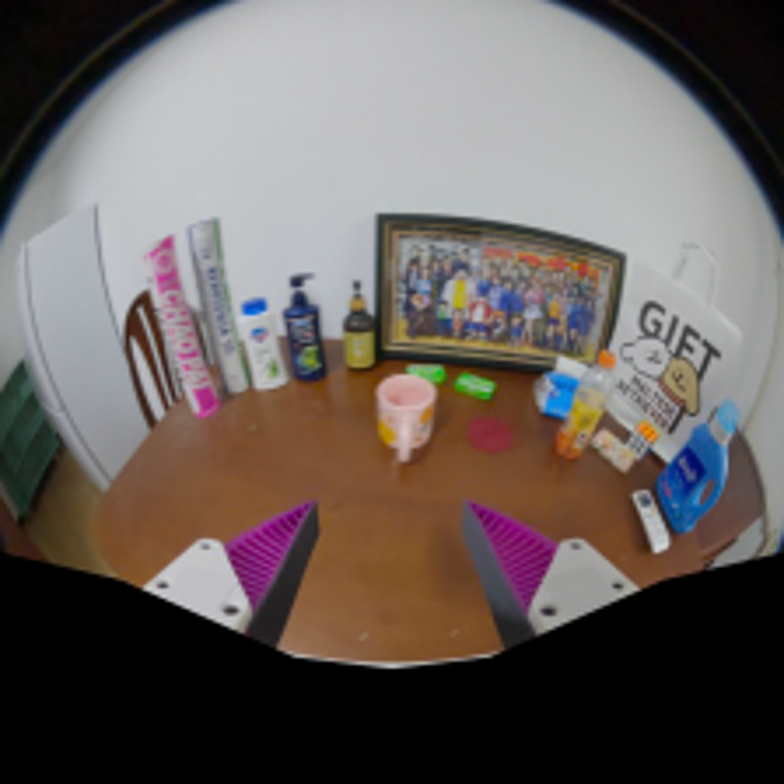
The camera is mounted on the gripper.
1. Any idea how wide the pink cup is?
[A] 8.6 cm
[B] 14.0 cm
A
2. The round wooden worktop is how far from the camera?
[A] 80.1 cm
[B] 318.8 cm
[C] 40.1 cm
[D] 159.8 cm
C
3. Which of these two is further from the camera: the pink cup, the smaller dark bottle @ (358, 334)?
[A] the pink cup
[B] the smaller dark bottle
B
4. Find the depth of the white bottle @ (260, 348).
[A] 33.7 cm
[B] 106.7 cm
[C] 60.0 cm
C
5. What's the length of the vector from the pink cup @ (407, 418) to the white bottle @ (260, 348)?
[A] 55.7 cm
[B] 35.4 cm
B
